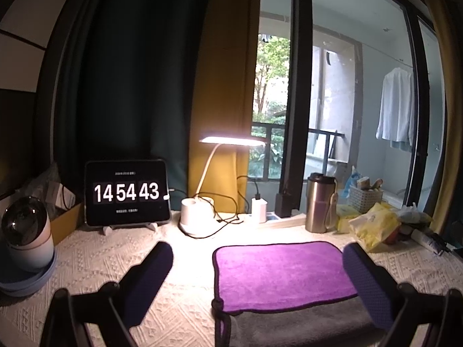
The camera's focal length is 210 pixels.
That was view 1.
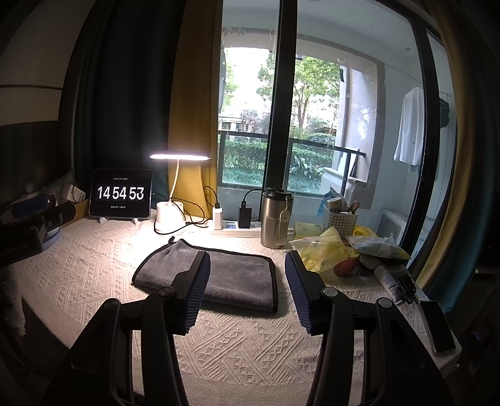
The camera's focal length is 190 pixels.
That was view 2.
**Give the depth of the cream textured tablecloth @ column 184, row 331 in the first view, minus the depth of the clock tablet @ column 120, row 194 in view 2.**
-14.4 inches

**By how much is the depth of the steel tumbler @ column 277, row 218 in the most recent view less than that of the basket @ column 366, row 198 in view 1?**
3.4 inches

